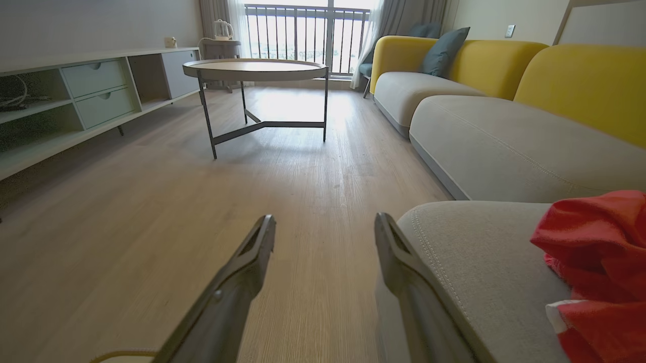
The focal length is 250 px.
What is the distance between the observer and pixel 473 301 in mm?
275

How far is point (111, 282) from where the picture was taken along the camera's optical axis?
0.69 meters

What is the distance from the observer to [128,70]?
1441 mm

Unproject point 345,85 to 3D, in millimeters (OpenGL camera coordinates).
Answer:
(310, 1269, -3368)

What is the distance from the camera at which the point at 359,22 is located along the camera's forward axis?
3.18 metres

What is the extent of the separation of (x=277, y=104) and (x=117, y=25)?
4.349 ft

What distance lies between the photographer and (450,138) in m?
1.05

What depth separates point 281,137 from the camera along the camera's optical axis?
67.16 inches

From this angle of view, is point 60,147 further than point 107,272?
Yes

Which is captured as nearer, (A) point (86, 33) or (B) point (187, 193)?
(B) point (187, 193)

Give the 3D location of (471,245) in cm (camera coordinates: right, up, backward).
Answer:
(20.4, -9.0, -34.0)

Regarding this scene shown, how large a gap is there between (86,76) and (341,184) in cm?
139.1

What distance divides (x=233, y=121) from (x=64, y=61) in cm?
103.0

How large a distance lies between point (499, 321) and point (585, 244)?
0.355 feet

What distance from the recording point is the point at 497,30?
6.557ft

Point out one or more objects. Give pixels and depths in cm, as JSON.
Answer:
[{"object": "seat", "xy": [479, 262], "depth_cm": 31.3}, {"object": "clothing", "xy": [600, 242], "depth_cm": 20.0}]

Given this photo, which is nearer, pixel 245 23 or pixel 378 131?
pixel 378 131

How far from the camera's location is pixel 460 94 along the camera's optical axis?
1.51 m
